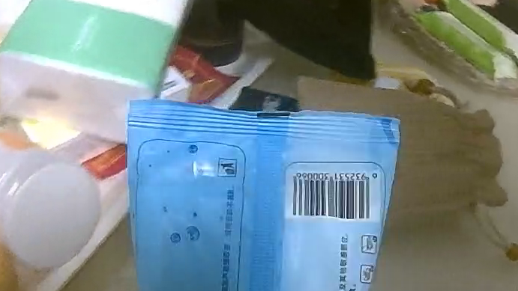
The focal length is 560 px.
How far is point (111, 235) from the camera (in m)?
0.300
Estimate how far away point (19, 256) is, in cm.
23.7
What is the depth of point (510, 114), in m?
0.470
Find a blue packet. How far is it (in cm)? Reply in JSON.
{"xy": [259, 214], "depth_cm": 12.9}
